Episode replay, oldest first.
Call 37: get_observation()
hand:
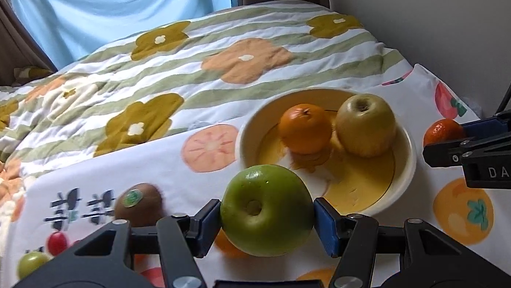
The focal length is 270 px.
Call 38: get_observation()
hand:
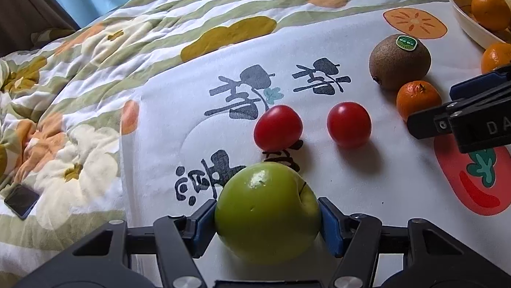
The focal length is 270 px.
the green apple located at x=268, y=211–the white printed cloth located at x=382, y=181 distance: 96 mm
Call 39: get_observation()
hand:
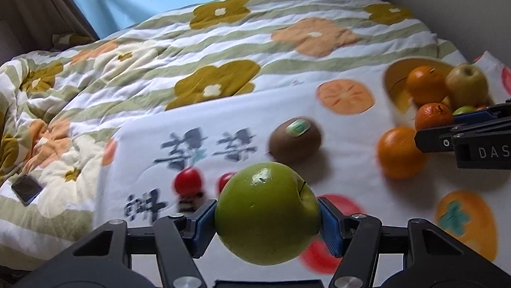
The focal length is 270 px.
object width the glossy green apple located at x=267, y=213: 49 mm
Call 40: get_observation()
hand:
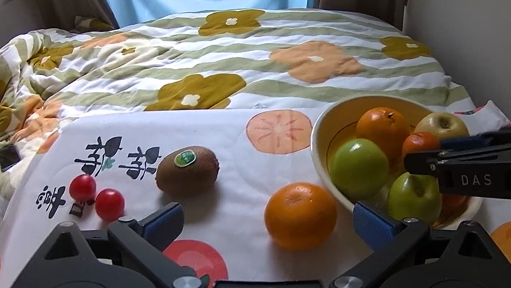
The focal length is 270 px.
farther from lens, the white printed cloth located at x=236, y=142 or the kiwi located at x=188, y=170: the white printed cloth
